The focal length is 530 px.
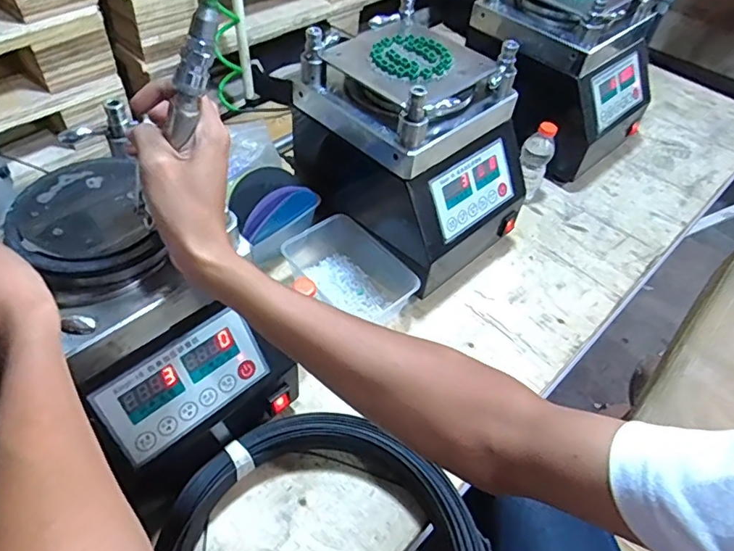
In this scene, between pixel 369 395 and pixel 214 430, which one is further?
pixel 214 430

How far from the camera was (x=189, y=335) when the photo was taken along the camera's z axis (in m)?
0.489

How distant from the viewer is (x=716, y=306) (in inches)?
39.02

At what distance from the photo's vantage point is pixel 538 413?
14.08 inches

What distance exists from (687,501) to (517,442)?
0.333 ft

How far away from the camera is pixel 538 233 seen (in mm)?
885

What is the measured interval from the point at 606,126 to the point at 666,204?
18.7cm

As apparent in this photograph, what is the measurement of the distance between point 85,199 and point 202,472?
0.949ft

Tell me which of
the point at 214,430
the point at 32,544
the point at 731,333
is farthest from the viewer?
the point at 731,333

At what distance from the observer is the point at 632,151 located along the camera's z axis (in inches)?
41.80

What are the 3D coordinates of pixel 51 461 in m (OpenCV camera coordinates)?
(-0.137, 0.081, 0.227)

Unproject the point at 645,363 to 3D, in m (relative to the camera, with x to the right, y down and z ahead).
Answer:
(0.656, 0.207, 1.265)

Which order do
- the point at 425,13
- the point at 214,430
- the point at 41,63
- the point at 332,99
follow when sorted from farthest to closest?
1. the point at 425,13
2. the point at 41,63
3. the point at 332,99
4. the point at 214,430

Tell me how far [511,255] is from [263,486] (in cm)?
51.1

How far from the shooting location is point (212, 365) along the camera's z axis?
0.511 m

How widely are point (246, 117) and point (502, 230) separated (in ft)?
1.775

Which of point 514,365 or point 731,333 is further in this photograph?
point 731,333

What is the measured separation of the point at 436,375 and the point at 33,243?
0.350m

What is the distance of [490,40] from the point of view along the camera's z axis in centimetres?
93.3

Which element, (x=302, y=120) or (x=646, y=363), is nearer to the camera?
(x=302, y=120)

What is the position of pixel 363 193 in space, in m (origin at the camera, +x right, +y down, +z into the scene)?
(-0.006, -0.127, 0.815)

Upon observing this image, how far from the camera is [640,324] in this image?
1787mm

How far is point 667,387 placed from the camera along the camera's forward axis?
2.858 feet
